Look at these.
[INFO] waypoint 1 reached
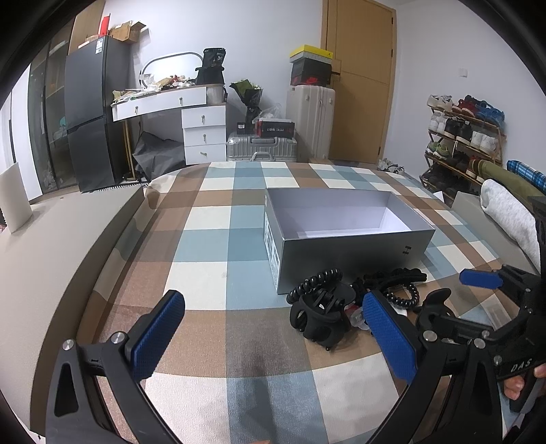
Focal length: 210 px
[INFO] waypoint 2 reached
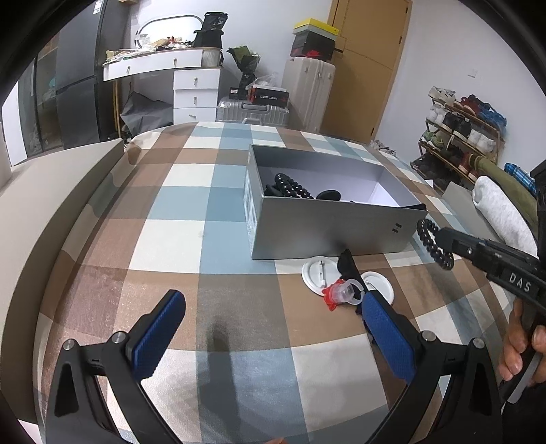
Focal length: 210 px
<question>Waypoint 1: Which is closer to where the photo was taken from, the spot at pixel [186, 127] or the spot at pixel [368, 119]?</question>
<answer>the spot at pixel [186, 127]</answer>
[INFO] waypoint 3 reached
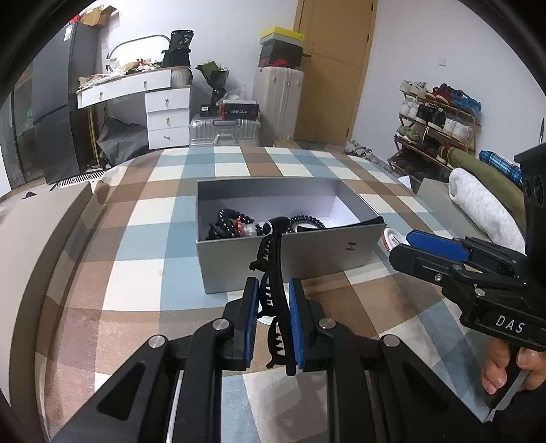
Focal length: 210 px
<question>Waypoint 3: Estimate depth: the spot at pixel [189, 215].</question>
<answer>~0.3 m</answer>
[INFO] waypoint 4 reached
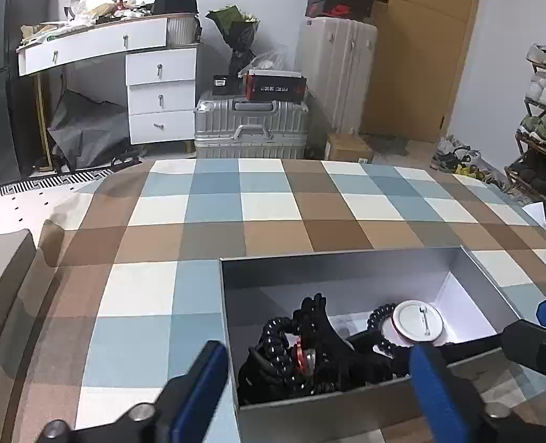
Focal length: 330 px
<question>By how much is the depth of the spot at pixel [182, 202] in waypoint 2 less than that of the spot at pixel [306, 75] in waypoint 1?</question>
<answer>1.1 m</answer>
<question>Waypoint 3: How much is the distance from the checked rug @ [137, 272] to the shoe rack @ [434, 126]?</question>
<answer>~1.6 m</answer>
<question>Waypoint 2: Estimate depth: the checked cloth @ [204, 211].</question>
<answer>~0.2 m</answer>
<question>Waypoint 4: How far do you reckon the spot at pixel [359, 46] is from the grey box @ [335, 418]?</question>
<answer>~1.6 m</answer>
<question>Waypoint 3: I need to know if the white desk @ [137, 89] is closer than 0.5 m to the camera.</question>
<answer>no</answer>
